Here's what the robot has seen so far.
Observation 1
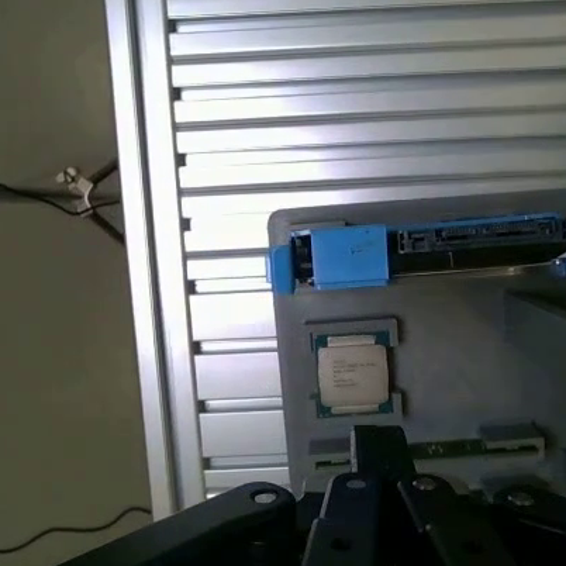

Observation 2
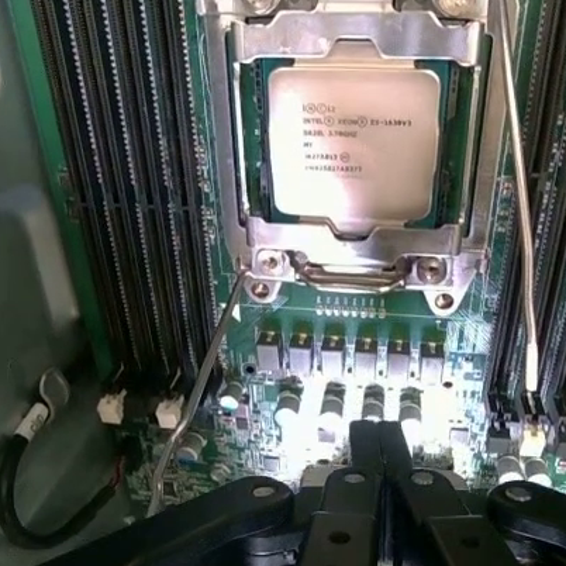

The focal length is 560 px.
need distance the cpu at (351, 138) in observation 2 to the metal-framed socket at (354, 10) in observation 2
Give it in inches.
1in
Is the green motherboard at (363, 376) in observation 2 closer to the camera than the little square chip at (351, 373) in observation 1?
yes
